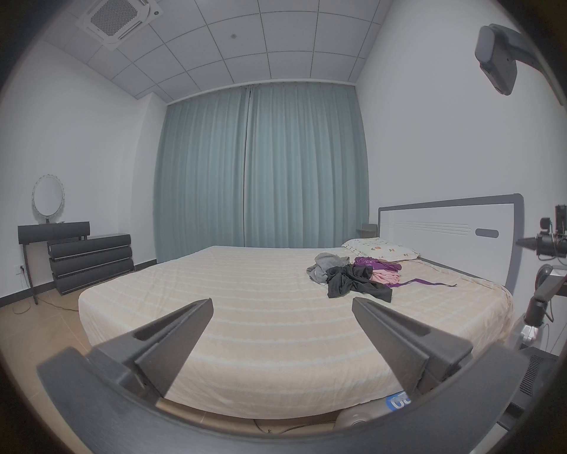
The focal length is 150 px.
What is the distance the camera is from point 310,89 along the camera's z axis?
1839 mm

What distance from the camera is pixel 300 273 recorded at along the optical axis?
87.9 centimetres

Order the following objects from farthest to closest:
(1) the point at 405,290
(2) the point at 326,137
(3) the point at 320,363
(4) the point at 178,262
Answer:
1. (2) the point at 326,137
2. (4) the point at 178,262
3. (1) the point at 405,290
4. (3) the point at 320,363

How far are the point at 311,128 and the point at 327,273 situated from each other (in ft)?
6.45

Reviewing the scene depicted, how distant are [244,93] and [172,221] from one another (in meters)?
2.30

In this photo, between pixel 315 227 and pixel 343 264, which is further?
pixel 315 227

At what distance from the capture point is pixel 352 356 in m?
0.28

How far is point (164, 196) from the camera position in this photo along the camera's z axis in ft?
6.74

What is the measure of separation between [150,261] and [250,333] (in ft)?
8.65

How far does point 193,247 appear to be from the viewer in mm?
2070

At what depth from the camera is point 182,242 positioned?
6.824 ft

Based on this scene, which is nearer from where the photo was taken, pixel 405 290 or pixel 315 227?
pixel 405 290

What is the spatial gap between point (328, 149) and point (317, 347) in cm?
213.1

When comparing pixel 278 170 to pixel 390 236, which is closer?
pixel 390 236

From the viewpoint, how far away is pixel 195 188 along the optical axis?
79.22 inches

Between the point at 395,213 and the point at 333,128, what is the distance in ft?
4.69

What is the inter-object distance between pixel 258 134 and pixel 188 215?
1.54 metres

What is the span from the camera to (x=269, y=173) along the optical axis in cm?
194.6

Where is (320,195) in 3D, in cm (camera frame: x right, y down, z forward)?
(48.7, -41.1, 193.2)

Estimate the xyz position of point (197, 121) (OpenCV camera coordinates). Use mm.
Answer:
(-1374, -1690, 1953)

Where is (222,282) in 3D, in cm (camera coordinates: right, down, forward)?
(-30.8, 28.2, 72.8)

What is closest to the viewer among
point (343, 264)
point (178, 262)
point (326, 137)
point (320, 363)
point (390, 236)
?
point (320, 363)

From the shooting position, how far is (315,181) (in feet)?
6.29
